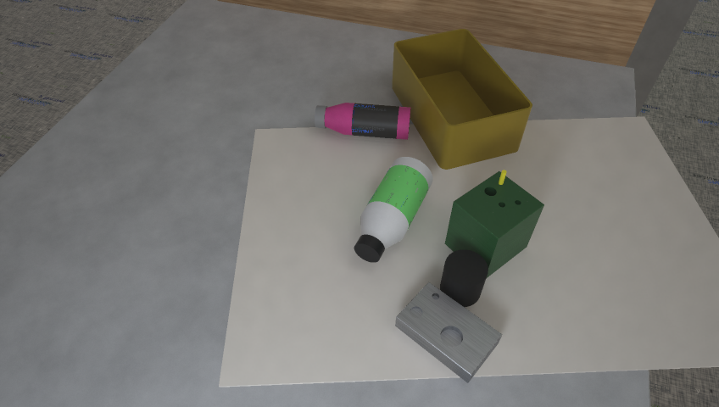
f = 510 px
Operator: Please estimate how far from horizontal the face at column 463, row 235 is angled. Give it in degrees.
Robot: About 90°.
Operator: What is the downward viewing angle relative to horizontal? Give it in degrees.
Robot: About 50°.
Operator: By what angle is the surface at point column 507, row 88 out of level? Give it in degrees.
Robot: About 90°.
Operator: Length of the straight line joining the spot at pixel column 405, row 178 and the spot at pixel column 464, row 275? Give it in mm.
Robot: About 131 millimetres.
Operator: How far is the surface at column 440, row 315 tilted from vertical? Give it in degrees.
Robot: About 90°.
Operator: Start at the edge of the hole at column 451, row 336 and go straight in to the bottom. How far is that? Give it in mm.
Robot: About 7 millimetres.
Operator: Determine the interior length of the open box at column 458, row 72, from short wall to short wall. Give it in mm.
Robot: About 184 millimetres.
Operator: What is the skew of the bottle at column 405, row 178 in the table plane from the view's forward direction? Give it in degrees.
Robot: About 26°.
